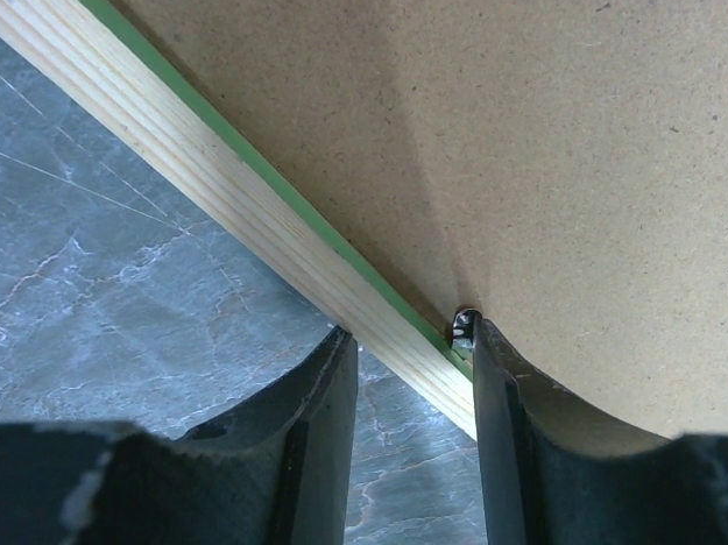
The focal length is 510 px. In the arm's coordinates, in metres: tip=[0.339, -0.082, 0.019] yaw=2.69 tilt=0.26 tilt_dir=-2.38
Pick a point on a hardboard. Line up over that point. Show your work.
Hardboard: pixel (601, 160)
Going straight down, the gripper lands at: (416, 329)
Gap right in the picture ≈ 0.044 m
Gap up in the picture ≈ 0.053 m
Picture right, in the arm's axes = (cos(yaw), sin(yaw)) = (cos(2.69), sin(2.69)) = (-0.900, 0.436)
Picture up, in the arm's axes = (-sin(yaw), cos(yaw)) = (-0.436, -0.900)
Move = gap right × picture right + gap up × picture up = 0.044 × (-0.900, 0.436) + 0.053 × (-0.436, -0.900) = (-0.063, -0.029) m
Goal = tip + move = (0.339, -0.082) + (-0.063, -0.029) = (0.276, -0.111) m
Length of the move = √((-0.063)² + (-0.029)²) = 0.069 m
Lined up before moving (within 0.02 m)? 0.069 ≥ 0.02, so no
